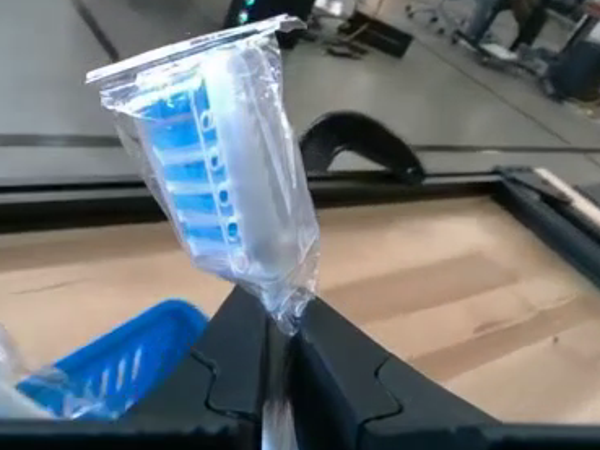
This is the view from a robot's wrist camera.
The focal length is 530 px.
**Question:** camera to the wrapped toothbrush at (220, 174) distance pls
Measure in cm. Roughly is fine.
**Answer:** around 9 cm

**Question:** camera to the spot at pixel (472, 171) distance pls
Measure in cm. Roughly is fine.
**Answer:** around 54 cm

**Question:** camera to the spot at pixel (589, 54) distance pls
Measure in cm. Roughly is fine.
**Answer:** around 438 cm

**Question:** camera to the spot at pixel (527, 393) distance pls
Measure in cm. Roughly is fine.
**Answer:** around 33 cm

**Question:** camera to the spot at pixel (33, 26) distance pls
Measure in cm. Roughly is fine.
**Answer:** around 240 cm

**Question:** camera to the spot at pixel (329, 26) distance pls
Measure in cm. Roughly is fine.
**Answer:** around 376 cm

